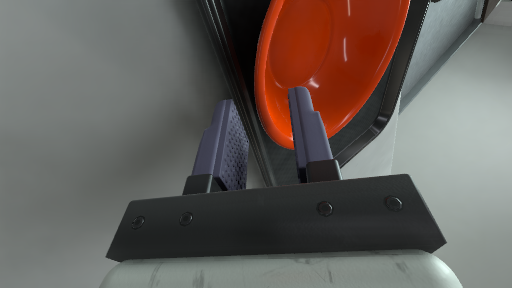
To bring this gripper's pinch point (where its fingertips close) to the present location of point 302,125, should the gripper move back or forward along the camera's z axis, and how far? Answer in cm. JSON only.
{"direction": "back", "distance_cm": 3.8}

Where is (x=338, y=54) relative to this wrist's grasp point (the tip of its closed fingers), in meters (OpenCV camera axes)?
(0.072, -0.069, 0.070)

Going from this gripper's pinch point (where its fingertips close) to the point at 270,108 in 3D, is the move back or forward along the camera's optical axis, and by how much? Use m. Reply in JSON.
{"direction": "forward", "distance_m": 0.032}

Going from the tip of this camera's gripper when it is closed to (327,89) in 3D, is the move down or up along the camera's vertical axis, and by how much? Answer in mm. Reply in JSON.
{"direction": "up", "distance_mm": 38}

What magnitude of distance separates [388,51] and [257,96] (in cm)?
14.4

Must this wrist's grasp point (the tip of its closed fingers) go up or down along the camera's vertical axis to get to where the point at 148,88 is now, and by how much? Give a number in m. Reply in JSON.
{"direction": "up", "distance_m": 0.018}

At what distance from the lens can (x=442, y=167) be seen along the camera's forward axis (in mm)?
2129

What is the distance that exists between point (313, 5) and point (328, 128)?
0.334 ft

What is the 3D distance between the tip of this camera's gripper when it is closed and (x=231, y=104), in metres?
0.025

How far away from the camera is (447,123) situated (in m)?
2.285

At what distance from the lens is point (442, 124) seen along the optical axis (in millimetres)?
2302

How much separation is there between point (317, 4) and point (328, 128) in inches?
4.02

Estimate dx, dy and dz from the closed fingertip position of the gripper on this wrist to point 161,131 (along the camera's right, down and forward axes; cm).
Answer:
(-7.3, 0.7, 2.0)

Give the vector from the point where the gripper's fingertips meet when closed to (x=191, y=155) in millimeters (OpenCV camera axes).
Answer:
(-60, 25, 47)

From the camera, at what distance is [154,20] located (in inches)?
4.51

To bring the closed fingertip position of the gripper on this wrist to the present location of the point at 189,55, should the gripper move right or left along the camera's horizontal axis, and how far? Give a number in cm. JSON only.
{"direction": "left", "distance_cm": 4.8}

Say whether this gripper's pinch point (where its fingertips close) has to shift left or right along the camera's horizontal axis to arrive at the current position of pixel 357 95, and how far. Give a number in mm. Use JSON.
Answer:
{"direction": "right", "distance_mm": 92}

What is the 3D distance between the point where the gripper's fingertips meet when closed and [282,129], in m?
0.038

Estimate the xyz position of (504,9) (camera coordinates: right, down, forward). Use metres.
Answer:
(2.781, -1.505, 2.369)

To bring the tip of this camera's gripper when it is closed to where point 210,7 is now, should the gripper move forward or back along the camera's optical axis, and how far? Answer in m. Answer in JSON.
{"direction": "back", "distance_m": 0.020}
